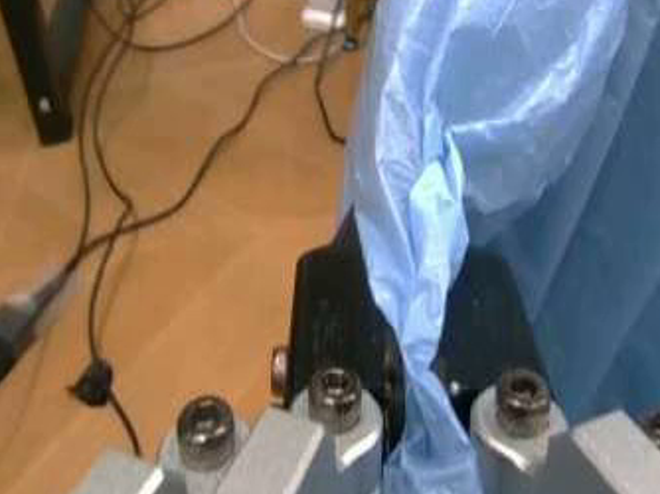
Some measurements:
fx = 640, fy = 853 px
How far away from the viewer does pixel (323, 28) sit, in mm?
about 1245 millimetres
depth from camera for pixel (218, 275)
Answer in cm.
about 85.9 centimetres
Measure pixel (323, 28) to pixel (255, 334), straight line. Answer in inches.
about 24.2 inches
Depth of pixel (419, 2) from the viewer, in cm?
about 10.1 centimetres
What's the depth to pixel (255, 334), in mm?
about 787 millimetres
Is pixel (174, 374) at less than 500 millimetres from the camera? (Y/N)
N
